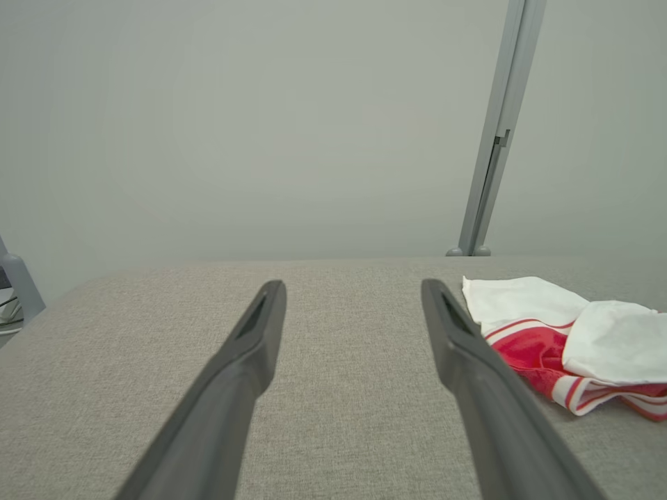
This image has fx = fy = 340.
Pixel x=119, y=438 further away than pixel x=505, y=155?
no
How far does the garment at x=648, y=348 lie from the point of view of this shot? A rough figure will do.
around 22 centimeters
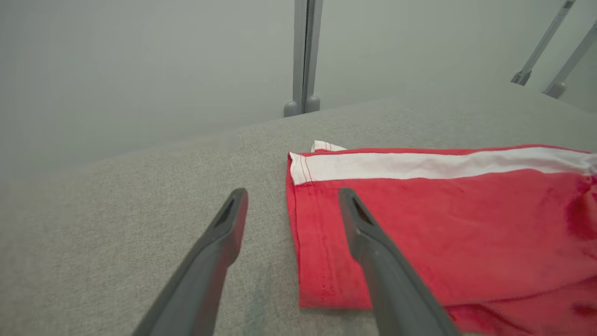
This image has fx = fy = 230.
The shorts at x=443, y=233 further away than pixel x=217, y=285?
yes
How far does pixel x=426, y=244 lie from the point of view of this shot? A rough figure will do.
around 15 centimeters
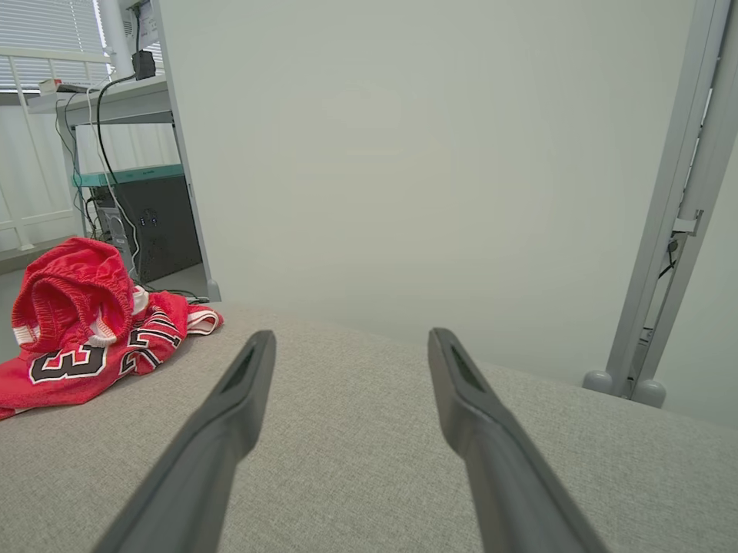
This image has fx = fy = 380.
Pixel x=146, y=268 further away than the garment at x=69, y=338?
yes
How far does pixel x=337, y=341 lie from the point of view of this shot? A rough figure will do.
around 47 centimeters
